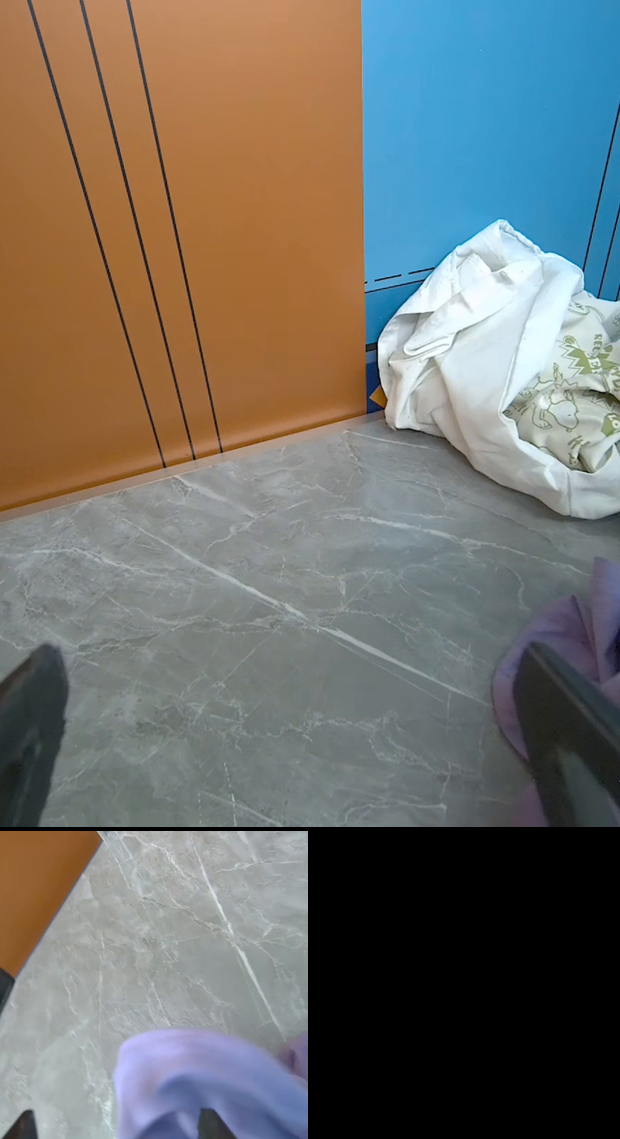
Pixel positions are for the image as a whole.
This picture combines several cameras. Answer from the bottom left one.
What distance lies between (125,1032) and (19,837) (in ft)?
1.506

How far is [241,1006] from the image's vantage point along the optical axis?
0.352 meters

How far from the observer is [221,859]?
46.3 centimetres

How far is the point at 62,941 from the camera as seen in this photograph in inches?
22.09

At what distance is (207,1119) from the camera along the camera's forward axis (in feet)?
0.306

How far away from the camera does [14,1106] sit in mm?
438

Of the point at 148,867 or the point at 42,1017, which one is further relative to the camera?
the point at 148,867

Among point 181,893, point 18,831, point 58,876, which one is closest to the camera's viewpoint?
point 181,893

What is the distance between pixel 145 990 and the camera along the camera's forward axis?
0.421 meters

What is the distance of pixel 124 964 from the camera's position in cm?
46.1

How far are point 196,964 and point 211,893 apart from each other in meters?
0.116

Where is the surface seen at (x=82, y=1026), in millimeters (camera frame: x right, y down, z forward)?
(-112, 59, 445)

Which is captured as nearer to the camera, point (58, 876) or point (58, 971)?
point (58, 971)

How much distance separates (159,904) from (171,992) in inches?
6.23

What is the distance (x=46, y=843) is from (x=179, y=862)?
12.83 inches

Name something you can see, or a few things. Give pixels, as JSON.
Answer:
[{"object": "cloth", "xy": [296, 1089]}]

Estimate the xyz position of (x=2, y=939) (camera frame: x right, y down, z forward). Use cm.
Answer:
(-33.2, -9.4, 59.9)

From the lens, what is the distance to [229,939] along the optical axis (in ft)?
1.299
